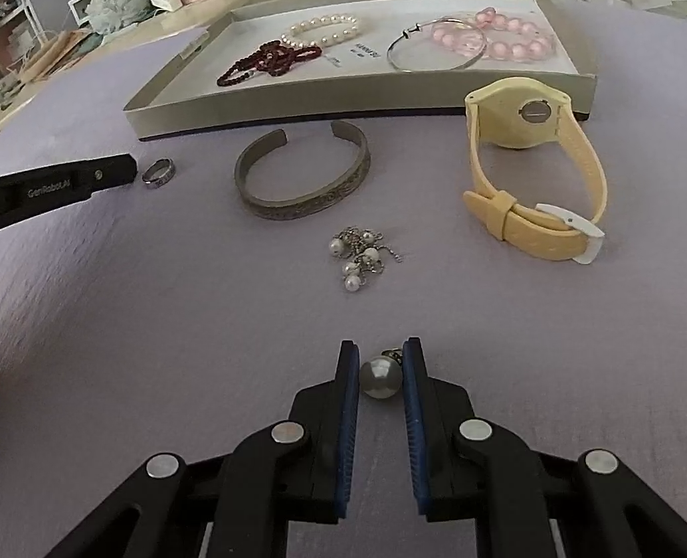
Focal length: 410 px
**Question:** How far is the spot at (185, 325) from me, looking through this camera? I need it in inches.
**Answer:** It's roughly 6.3 in from the lens.

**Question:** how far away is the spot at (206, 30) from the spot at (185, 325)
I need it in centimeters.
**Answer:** Around 30.2 cm.

